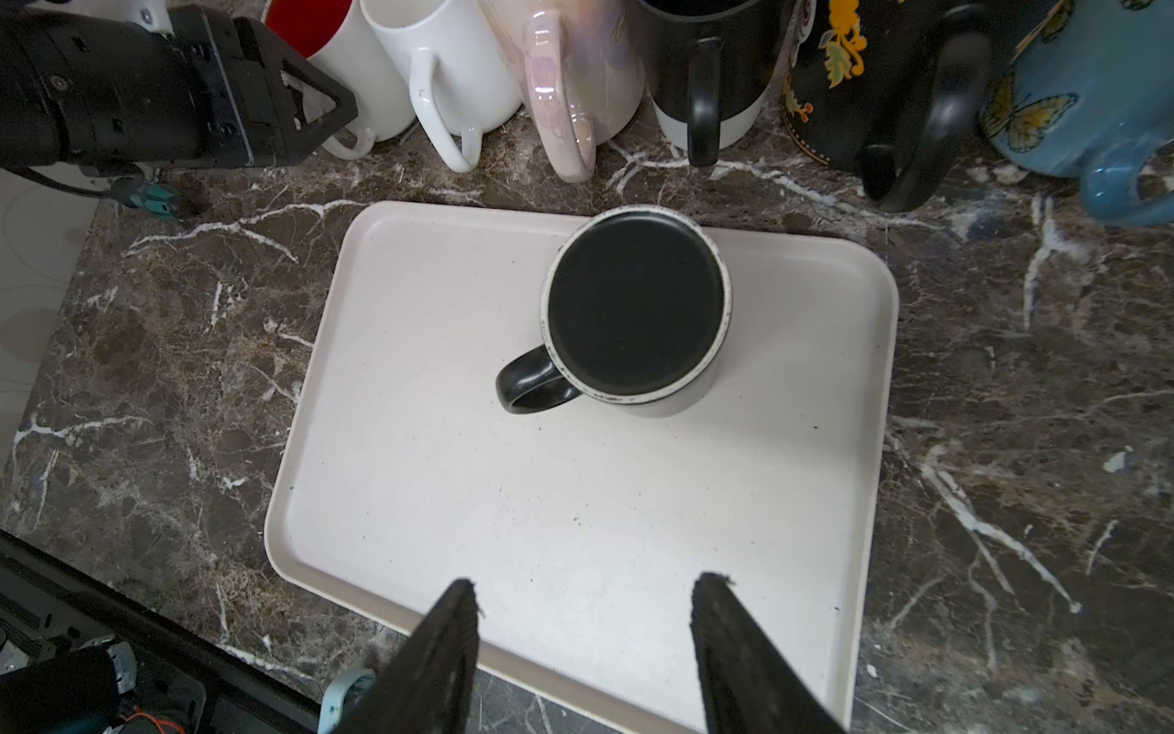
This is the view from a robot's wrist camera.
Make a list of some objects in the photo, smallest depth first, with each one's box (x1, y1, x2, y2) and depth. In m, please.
- black mug: [496, 205, 731, 417]; 0.169 m
- black mug: [626, 0, 795, 167]; 0.186 m
- black mug: [781, 0, 1055, 212]; 0.192 m
- pink pearlescent mug: [479, 0, 644, 183]; 0.224 m
- white tray: [265, 202, 898, 732]; 0.252 m
- white mug: [360, 0, 521, 172]; 0.276 m

